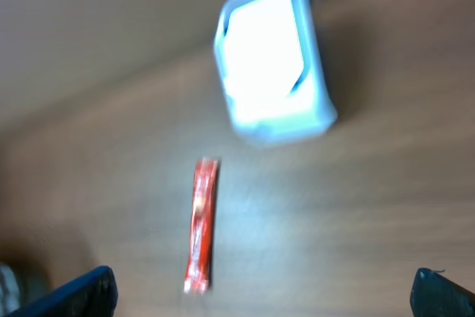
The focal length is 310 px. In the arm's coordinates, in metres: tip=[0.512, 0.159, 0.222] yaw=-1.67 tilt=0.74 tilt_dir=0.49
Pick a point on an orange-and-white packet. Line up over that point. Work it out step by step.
Orange-and-white packet: at (206, 166)
Spot straight below the gripper: (371, 240)
Gap right in the image ≈ -0.198 m
Gap up in the image ≈ 0.088 m
Image right, in the arm's axes = (cos(yaw), sin(yaw)) = (cos(-1.67), sin(-1.67)) = (-0.099, -0.995)
Image up, in the arm's axes = (-sin(yaw), cos(yaw)) = (0.995, -0.099)
Move = gap right × image right + gap up × image up = -0.198 × (-0.099, -0.995) + 0.088 × (0.995, -0.099) = (0.107, 0.188) m
New position = tip + move = (0.512, 0.159) + (0.107, 0.188) = (0.619, 0.347) m
Distance to move = √(0.107² + 0.188²) = 0.216 m
Already lined up (within 0.02 m)? 0.216 ≥ 0.02, so no
